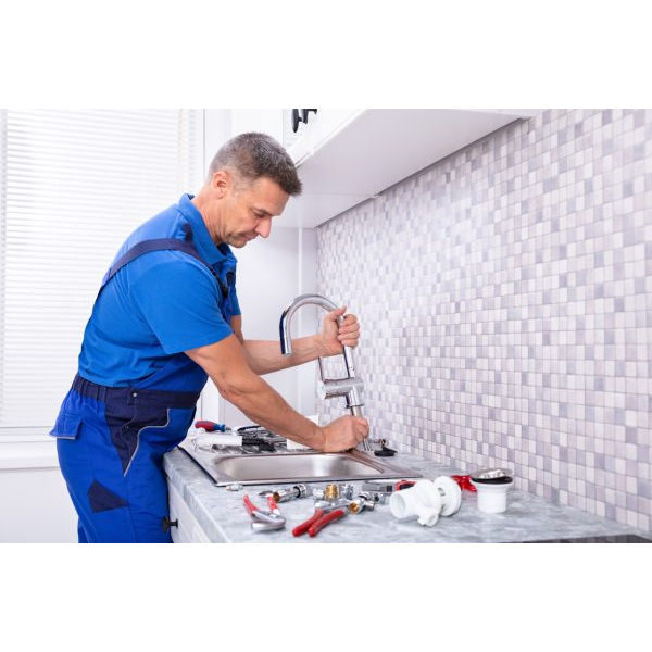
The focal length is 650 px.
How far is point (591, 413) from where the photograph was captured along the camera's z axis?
105cm

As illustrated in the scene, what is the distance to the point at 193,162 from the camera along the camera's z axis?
8.85ft

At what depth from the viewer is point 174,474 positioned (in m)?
1.36

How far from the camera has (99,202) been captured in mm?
2588

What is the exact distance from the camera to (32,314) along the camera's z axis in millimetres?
2492

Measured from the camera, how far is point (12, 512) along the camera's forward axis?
232cm

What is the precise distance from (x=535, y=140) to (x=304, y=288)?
1466 mm

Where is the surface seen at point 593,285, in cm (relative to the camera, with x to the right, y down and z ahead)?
(43, -7, 104)

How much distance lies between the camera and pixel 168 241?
1308 millimetres

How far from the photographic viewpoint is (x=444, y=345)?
60.4 inches

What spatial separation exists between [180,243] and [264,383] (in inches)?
13.1

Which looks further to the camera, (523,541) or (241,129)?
(241,129)

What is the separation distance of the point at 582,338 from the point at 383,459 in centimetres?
68

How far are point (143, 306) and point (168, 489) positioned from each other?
467 millimetres

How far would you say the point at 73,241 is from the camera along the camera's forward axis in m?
2.56

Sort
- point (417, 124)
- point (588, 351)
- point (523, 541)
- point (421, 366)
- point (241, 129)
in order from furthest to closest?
point (241, 129), point (421, 366), point (417, 124), point (588, 351), point (523, 541)

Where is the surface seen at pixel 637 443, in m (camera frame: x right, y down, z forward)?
(0.46, 0.17, 0.95)

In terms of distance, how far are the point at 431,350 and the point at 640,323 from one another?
69 centimetres

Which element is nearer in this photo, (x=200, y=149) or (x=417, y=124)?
(x=417, y=124)

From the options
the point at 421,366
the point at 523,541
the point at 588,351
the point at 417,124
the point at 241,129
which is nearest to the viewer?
the point at 523,541

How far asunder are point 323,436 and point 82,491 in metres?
0.55

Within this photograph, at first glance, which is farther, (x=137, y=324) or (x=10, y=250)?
(x=10, y=250)

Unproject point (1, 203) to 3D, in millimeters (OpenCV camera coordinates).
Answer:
(-1254, -472, 2498)
